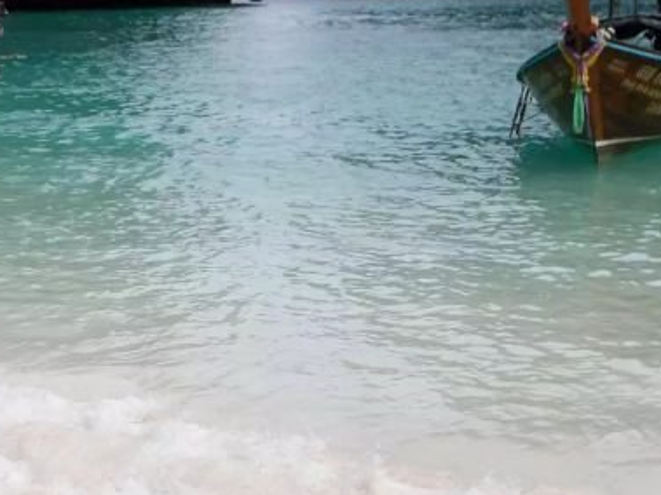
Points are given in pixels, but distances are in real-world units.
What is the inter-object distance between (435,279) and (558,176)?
5858 mm

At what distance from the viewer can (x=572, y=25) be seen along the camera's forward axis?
1580cm

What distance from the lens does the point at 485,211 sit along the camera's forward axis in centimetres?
1340

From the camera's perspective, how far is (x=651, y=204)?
45.0 feet

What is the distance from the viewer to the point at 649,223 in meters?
12.7

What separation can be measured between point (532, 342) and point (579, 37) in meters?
8.31

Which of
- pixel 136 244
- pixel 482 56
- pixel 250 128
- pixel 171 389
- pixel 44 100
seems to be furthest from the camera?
pixel 482 56

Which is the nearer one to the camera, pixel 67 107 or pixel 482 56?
pixel 67 107

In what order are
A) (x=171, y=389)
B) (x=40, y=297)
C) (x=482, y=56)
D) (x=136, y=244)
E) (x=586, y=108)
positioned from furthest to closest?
1. (x=482, y=56)
2. (x=586, y=108)
3. (x=136, y=244)
4. (x=40, y=297)
5. (x=171, y=389)

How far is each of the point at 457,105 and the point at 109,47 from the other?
21.6 m

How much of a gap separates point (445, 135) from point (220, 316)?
11.6 metres

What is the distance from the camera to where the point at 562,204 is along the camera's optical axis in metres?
13.8

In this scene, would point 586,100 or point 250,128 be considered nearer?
point 586,100

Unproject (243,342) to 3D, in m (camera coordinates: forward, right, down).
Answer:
(8.48, -0.61, 0.66)

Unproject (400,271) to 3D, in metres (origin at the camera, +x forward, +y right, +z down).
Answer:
(10.64, 0.59, 0.20)

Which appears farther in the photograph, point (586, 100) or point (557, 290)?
point (586, 100)

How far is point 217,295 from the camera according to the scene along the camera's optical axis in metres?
9.73

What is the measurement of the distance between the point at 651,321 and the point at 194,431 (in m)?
3.93

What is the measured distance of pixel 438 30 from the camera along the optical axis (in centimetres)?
5489

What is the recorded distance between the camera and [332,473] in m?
6.05

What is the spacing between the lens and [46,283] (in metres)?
9.94

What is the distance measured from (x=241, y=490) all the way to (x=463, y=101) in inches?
793

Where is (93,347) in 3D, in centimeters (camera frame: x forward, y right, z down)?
(820, -162, 69)
